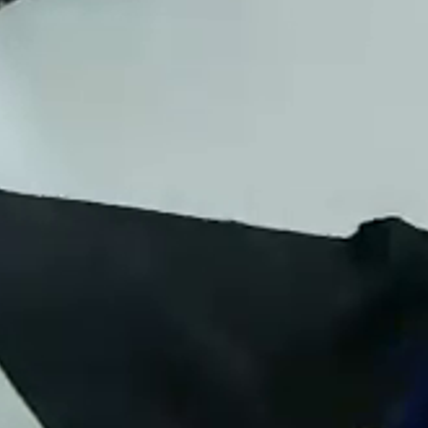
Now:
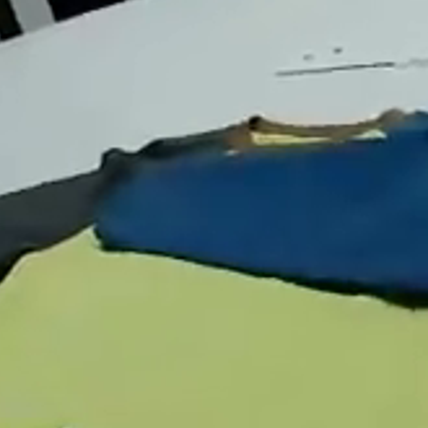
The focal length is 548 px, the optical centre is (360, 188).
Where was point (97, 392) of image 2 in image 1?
out of view
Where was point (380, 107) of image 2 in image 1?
out of view
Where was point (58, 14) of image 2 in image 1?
out of view
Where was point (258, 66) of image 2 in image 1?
out of view
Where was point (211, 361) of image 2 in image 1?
out of view
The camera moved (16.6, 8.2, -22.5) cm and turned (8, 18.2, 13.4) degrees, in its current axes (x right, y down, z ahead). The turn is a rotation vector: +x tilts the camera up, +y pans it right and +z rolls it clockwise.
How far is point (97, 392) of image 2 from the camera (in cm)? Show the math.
Same point in image 1: out of view, so can't triangulate
Estimated depth: about 23.7 cm
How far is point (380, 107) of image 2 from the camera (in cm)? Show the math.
Same point in image 1: out of view, so can't triangulate
Estimated depth: about 43.7 cm
